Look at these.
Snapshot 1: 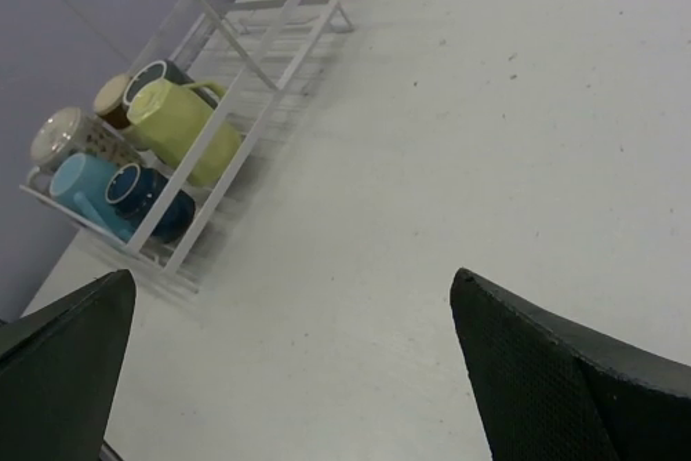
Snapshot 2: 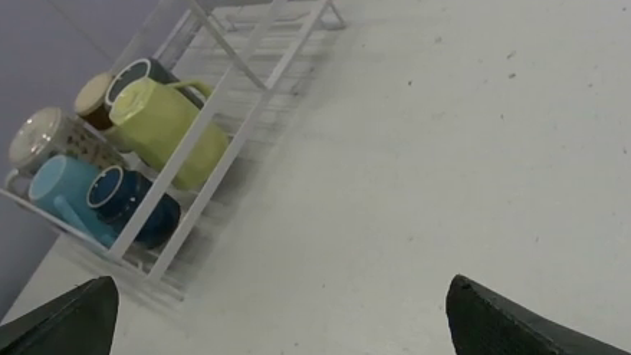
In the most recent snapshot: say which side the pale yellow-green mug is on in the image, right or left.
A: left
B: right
A
